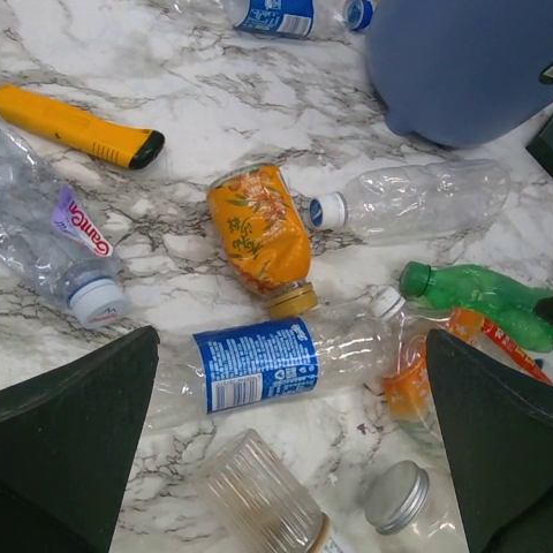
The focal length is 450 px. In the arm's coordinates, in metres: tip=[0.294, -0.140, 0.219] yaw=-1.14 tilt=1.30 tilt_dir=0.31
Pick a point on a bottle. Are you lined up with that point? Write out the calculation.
Bottle: pixel (24, 213)
Going straight down, the gripper lands at: (202, 402)
Offset right in the image ≈ -0.123 m
Offset up in the image ≈ 0.113 m
Image right, in the arm's axes = (cos(yaw), sin(yaw)) = (cos(-1.14), sin(-1.14)) = (0.418, -0.909)
Image up, in the arm's axes = (-sin(yaw), cos(yaw)) = (0.909, 0.418)
Move = offset right × image right + offset up × image up = -0.123 × (0.418, -0.909) + 0.113 × (0.909, 0.418) = (0.051, 0.159) m
Target = tip + move = (0.294, -0.140) + (0.051, 0.159) = (0.345, 0.019) m
Length of the move = √(0.051² + 0.159²) = 0.167 m
Lined up (within 0.02 m)? 0.167 ≥ 0.02, so no
